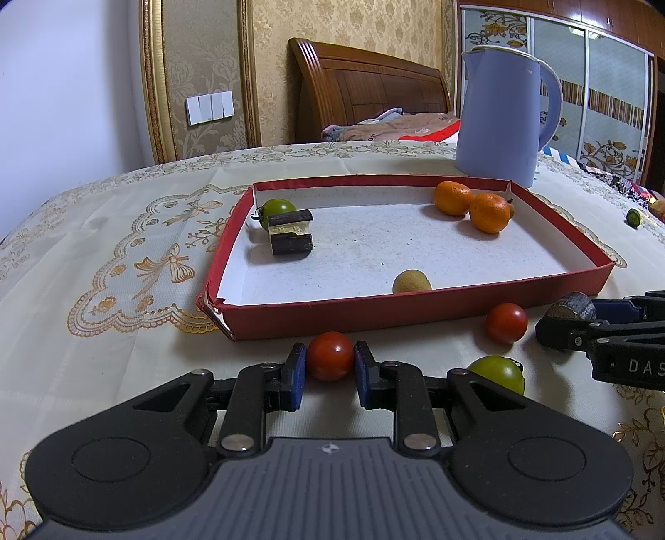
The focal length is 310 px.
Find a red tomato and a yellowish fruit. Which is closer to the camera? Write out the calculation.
Red tomato: at (328, 362), depth ≈ 14.1 cm
Yellowish fruit: at (412, 280), depth ≈ 19.0 cm
Comparison: 14.1 < 19.0
Closer: red tomato
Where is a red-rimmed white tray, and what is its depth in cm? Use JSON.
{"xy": [377, 227], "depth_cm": 29.9}
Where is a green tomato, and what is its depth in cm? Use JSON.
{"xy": [502, 370], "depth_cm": 12.5}
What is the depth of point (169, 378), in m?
0.157
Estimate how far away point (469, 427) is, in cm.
6.8
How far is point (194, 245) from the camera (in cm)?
28.0
